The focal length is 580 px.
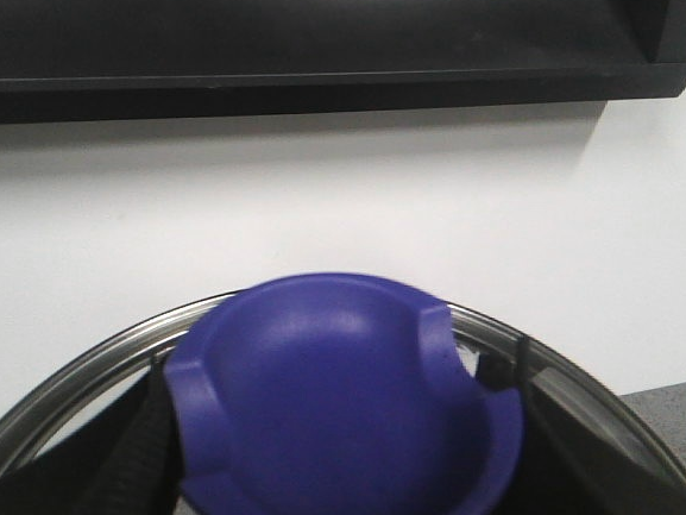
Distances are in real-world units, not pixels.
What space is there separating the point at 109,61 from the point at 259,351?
245 mm

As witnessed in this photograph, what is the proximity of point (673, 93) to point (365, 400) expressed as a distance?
1.300 ft

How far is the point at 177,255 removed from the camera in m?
0.406

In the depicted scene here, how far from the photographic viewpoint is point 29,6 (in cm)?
29.7

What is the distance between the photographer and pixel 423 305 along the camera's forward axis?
4.71 inches

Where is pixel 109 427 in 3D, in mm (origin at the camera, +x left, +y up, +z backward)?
(32, -23, -82)

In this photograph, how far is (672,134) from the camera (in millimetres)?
489

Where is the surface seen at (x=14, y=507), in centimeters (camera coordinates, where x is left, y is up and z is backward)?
(3.5, -2.6, -6.4)

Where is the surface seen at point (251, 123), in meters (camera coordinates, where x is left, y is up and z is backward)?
(0.062, 0.091, -0.391)

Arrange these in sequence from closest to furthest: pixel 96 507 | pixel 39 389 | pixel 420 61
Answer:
pixel 96 507 < pixel 39 389 < pixel 420 61

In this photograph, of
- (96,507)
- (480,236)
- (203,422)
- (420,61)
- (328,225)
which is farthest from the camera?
(480,236)

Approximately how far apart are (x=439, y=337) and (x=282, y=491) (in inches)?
1.59

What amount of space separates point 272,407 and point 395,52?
29.2 centimetres

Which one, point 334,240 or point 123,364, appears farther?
point 334,240

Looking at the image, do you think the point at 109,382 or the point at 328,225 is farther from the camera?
the point at 328,225

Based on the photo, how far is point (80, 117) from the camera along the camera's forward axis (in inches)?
11.76

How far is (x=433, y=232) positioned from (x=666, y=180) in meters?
0.214

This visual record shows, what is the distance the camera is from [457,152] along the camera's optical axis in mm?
442

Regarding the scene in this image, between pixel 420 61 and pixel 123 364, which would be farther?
pixel 420 61

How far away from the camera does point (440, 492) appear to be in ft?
0.315

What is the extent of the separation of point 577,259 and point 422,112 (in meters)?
0.193

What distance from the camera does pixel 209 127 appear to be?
0.384 meters

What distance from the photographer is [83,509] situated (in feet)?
0.210
